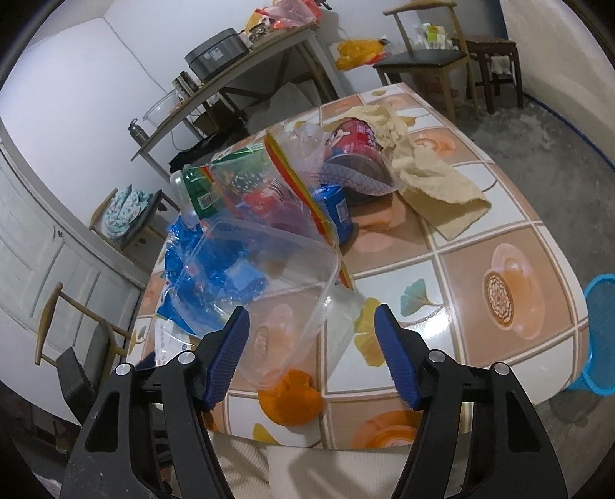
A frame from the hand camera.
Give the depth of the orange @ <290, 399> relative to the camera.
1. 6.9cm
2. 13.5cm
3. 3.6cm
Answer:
2.
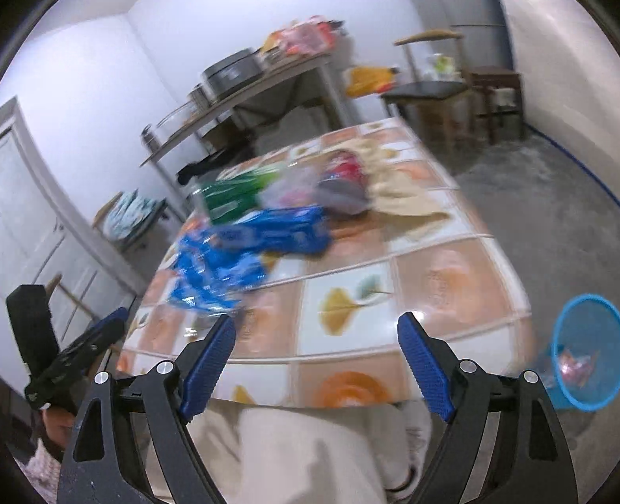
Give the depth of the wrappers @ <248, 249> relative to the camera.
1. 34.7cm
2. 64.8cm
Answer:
1.
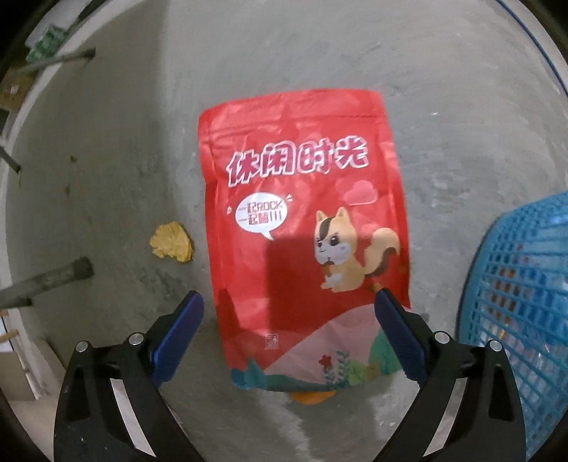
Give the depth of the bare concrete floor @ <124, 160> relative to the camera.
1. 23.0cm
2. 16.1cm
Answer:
2.
